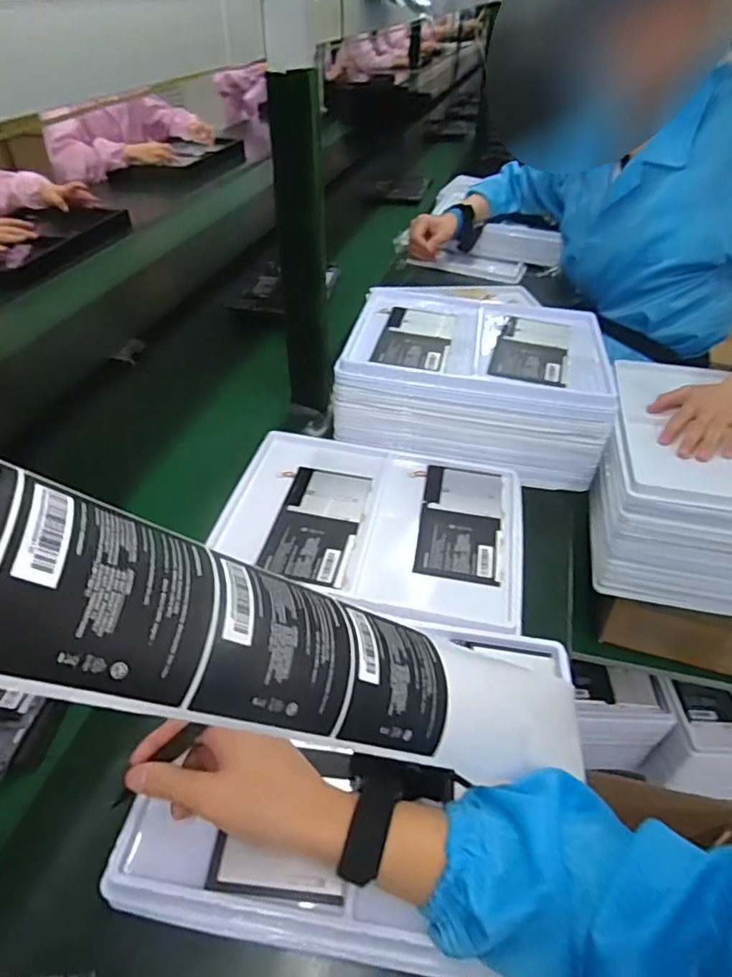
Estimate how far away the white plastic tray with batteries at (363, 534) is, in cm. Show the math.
Edges: (210, 532), (523, 584)
Actual size ≈ 35.5 cm
Size in the image = √((523 − 210)² + (584 − 532)²) = 317 px
Focal length ≈ 570 px
Depth = focal length × actual size ÷ size in the image = 570 × 35.5 ÷ 317 = 63.8 cm
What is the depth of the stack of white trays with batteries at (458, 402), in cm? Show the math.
Edges: (336, 360), (615, 413)
Actual size ≈ 38.3 cm
Size in the image = √((615 − 336)² + (413 − 360)²) = 284 px
Depth = focal length × actual size ÷ size in the image = 570 × 38.3 ÷ 284 = 76.9 cm
